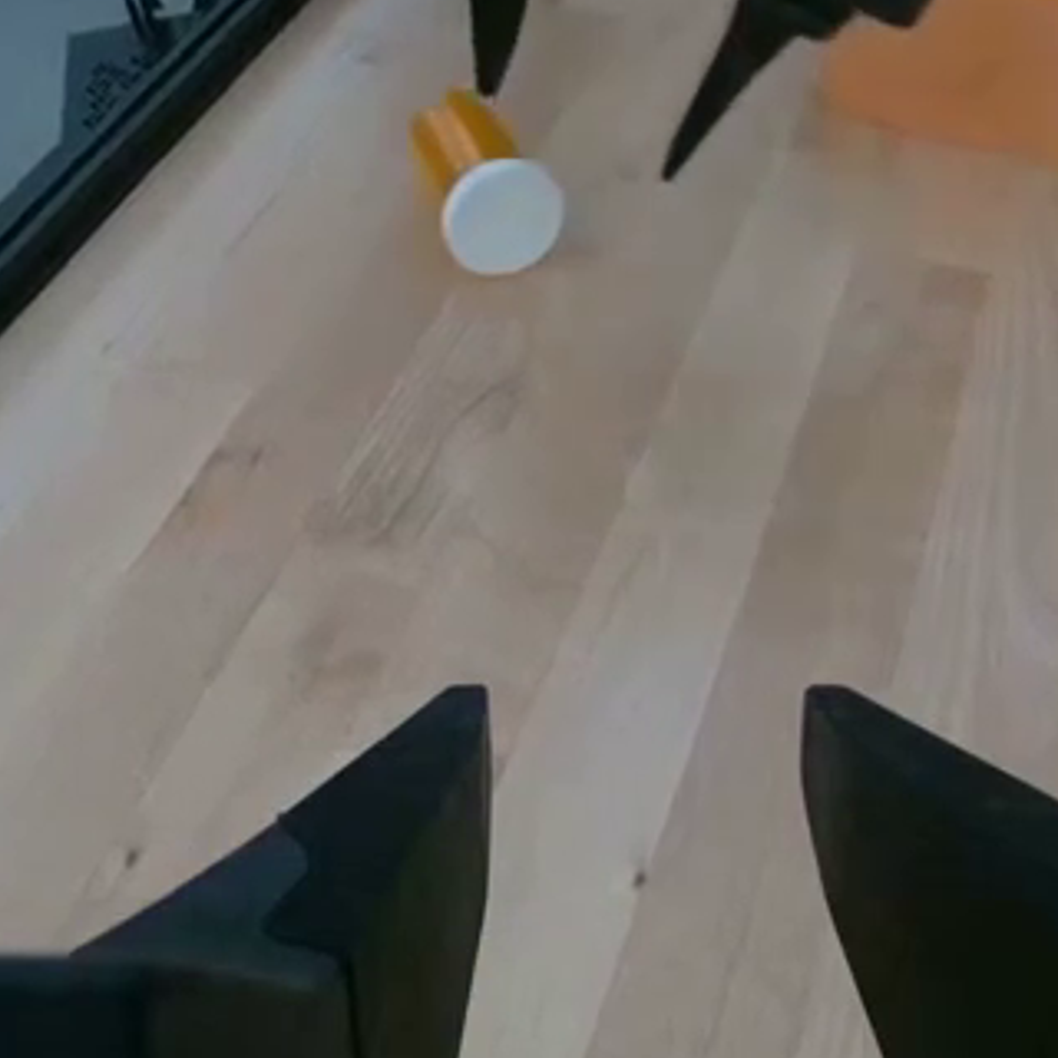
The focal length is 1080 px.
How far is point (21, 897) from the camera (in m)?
0.286
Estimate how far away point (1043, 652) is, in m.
0.306
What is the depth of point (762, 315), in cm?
38.8
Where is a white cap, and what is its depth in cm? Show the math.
Position in the image: (504, 206)
Endpoints: (444, 216), (563, 216)
Span in pixels = 563 - 444 = 119 px
Actual span ≈ 4.4 cm
Distance = focal length · actual span / span in pixels = 1080 · 4.4 / 119 = 39.9 cm
